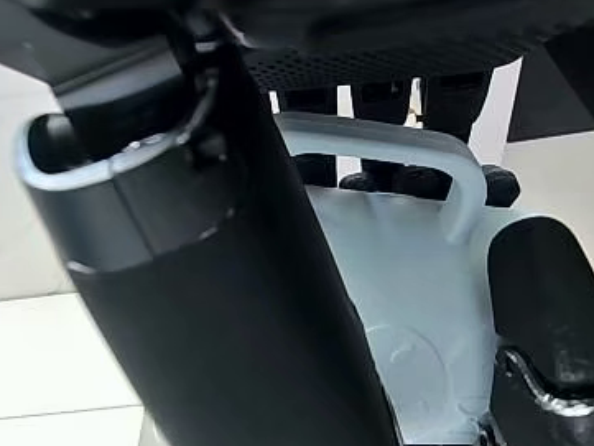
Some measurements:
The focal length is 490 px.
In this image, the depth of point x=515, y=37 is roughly 7.5 cm.
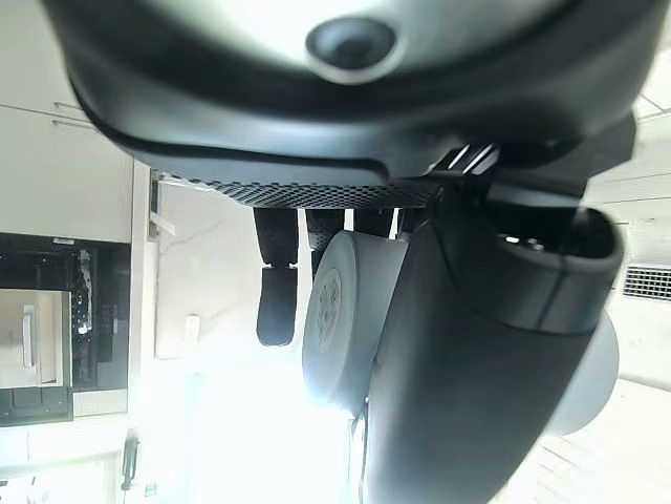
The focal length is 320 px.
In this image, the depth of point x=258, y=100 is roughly 5.1 cm.
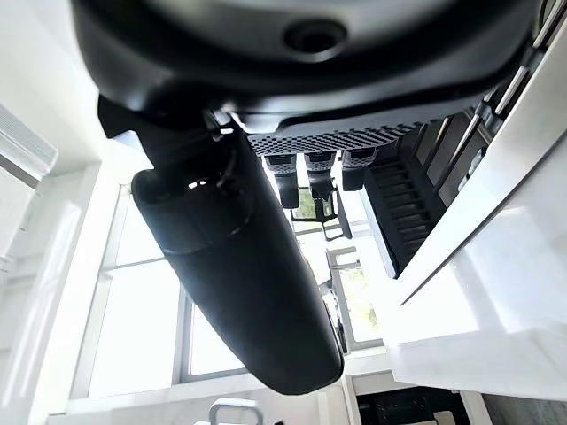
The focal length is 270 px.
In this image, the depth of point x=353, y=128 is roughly 6.8 cm.
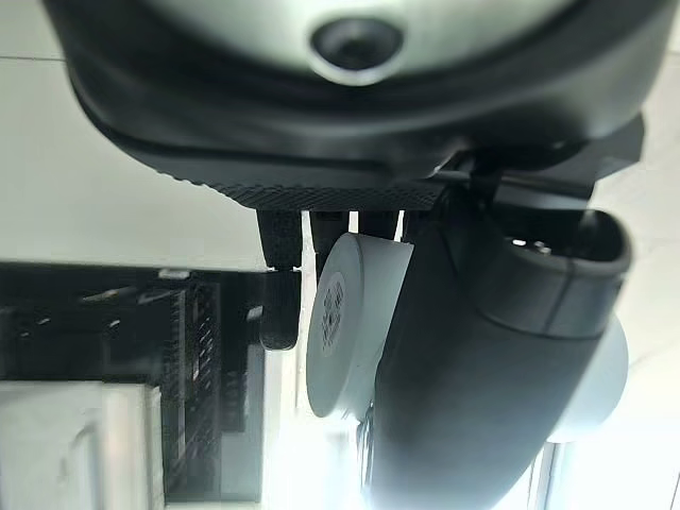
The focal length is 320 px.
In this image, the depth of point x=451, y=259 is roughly 6.7 cm.
